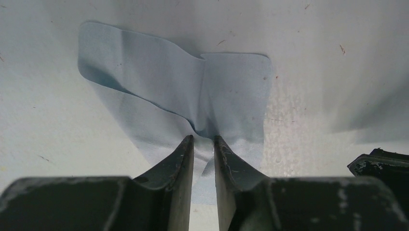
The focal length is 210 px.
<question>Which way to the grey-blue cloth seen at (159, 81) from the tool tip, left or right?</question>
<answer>left</answer>
